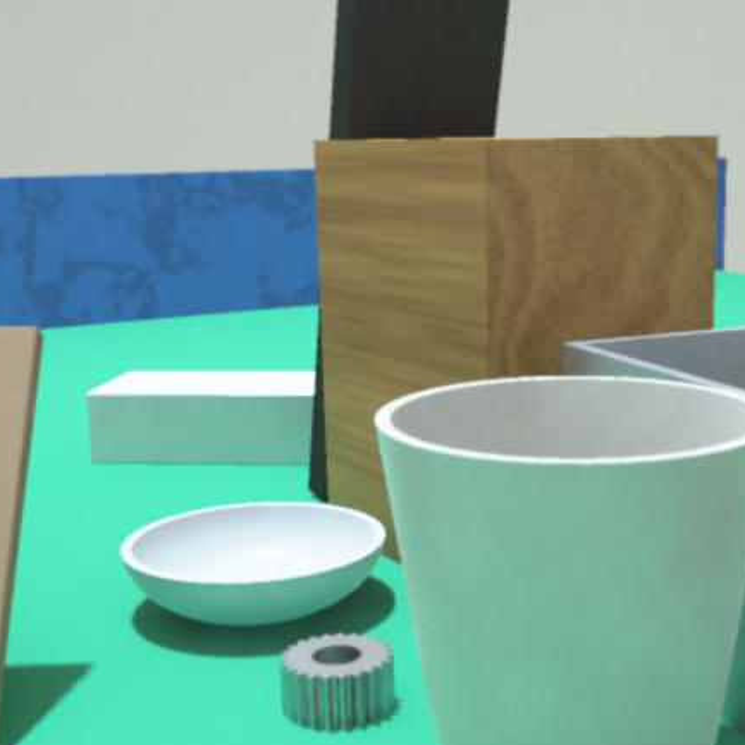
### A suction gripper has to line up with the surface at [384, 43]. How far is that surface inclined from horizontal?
78°

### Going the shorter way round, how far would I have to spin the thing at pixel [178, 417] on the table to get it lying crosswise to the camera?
10°

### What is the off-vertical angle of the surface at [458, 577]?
9°

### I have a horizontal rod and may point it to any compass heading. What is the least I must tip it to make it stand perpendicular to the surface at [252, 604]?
32°

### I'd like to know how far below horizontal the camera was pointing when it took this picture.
10°

